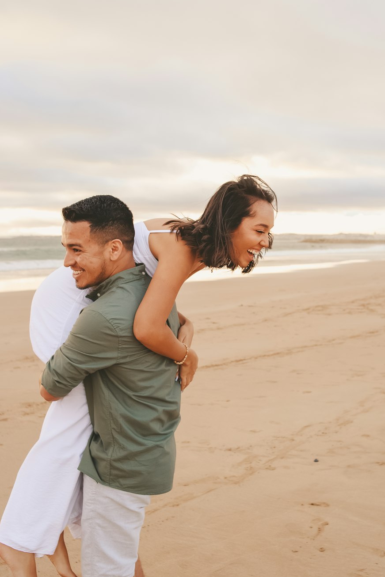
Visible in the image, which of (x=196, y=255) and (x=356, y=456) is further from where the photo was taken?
(x=356, y=456)

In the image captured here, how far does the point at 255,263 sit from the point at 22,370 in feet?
16.5

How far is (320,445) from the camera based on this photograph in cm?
469

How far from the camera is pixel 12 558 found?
1.98 meters

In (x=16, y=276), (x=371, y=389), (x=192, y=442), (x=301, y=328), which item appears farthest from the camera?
(x=16, y=276)

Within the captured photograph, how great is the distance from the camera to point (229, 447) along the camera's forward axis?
4.69 meters

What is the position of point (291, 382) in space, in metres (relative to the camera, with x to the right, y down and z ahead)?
(1.15, 1.10, 6.55)

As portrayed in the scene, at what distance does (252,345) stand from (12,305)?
5.66 metres

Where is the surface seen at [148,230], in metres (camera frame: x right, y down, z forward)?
(-0.19, -0.25, 2.37)

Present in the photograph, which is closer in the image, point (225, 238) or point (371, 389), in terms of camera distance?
point (225, 238)

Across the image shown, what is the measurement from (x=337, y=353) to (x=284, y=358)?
82 cm

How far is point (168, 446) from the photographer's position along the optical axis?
2114mm

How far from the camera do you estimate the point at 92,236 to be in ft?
6.67

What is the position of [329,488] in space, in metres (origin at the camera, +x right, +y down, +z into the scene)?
(0.96, 1.39, 3.92)

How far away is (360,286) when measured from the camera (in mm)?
15628

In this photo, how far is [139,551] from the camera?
3289 millimetres

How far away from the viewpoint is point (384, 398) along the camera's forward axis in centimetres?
584

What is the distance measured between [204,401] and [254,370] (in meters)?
1.35

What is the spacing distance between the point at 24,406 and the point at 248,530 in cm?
304

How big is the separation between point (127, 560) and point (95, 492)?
0.31m

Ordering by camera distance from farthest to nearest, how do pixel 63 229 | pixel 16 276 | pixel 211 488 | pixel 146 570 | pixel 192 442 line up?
pixel 16 276 > pixel 192 442 > pixel 211 488 > pixel 146 570 > pixel 63 229

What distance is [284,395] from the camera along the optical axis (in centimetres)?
607

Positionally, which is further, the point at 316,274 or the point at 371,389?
the point at 316,274
